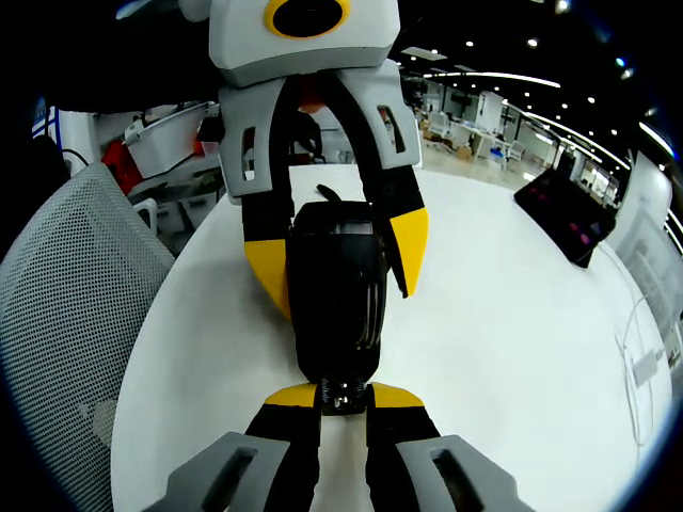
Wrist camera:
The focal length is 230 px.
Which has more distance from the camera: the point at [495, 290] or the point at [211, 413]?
Farther: the point at [495, 290]
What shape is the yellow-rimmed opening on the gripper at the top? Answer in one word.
Oval
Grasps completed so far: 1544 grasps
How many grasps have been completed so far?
So far, 1544 grasps have been completed.
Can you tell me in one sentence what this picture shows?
Two grippers with yellow-tipped fingers hold a black object above a white table in an office-like room.
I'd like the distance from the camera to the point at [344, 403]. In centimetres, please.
Maybe 10.4 centimetres.
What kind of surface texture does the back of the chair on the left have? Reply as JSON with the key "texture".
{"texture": "mesh"}
